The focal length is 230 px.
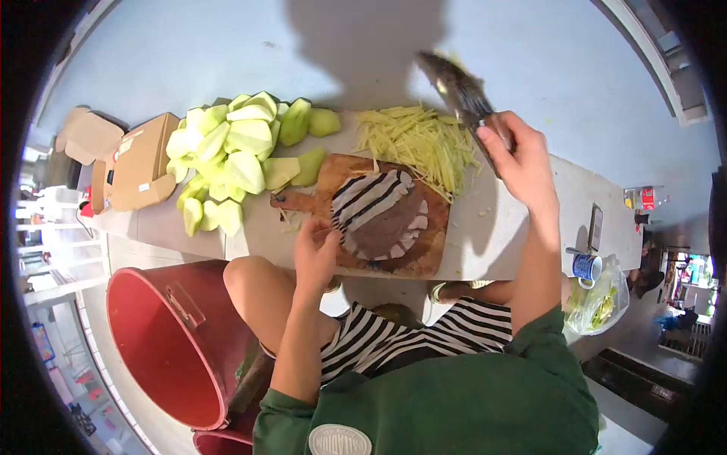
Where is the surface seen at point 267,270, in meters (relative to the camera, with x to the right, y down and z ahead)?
(-0.195, 0.082, 0.392)

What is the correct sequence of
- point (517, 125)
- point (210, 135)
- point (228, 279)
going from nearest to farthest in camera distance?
point (517, 125)
point (228, 279)
point (210, 135)

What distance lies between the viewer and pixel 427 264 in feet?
1.63

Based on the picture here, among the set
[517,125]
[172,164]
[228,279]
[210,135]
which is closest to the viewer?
[517,125]

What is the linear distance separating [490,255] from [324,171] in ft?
1.49

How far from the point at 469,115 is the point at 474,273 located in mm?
396

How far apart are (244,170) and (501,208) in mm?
616

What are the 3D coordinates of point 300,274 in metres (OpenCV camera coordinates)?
(-0.107, 0.072, 0.326)

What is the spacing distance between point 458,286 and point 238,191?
2.423 ft

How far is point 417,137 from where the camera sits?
1.508 ft

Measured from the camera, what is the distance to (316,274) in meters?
0.32

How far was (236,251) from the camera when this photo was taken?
1.632 ft

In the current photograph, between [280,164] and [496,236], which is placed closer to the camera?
[280,164]

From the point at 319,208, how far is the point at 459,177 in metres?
0.33

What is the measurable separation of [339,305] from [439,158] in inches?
25.31

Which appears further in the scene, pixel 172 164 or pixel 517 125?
pixel 172 164

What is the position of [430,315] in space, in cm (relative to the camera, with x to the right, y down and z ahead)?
(22.9, 35.7, 86.3)

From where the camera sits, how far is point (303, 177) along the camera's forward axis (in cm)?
48.4

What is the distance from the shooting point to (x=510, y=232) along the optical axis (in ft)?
1.79

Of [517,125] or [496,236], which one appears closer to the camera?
[517,125]

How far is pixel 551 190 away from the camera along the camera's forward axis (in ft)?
0.70

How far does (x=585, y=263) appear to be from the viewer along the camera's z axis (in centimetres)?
50.8

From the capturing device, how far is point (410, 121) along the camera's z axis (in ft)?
1.51
